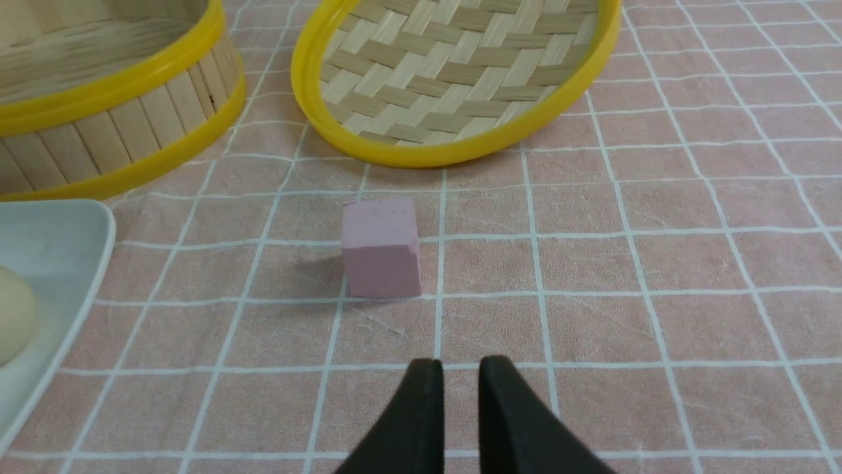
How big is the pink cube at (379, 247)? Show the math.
Actual span ≈ 4.6 cm
Edges: (377, 201), (383, 298)
Span in the image = √((383 - 377)² + (298 - 201)²) = 97 px
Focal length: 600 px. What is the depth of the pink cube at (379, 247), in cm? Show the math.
Depth = focal length · actual span / span in the image = 600 · 4.6 / 97 = 28.5 cm
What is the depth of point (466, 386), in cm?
24.9
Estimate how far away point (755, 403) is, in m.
0.233
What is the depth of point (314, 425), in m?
0.241
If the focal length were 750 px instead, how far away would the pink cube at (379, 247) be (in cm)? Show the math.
Depth = focal length · actual span / span in the image = 750 · 4.6 / 97 = 35.6 cm
